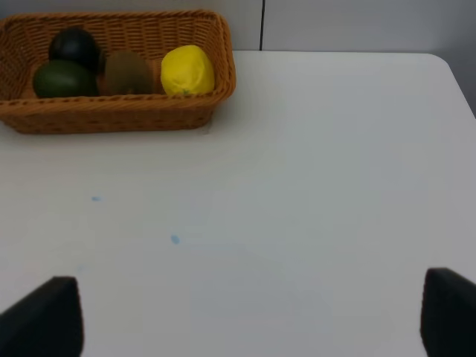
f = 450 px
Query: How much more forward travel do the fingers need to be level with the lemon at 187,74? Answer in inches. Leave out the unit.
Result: 14.5
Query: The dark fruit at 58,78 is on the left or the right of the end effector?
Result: left
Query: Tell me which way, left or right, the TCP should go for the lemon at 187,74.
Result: left
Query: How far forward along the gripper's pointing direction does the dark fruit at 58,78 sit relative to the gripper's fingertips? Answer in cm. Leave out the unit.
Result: 37.3
